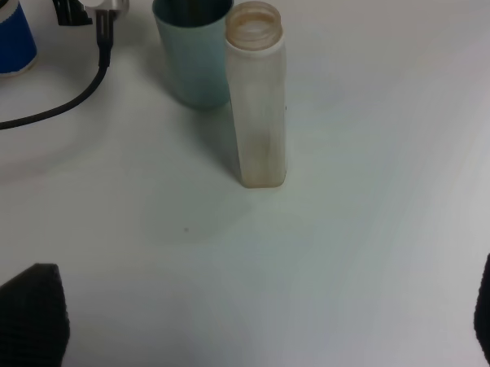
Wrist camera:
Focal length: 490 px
What's the range from the camera to the teal cup at (193, 42) in cm? The camera is 40.7 cm from the teal cup at (193, 42).
If you want to line up with the teal cup at (193, 42), is it a left or a right move? It's left for the teal cup at (193, 42).
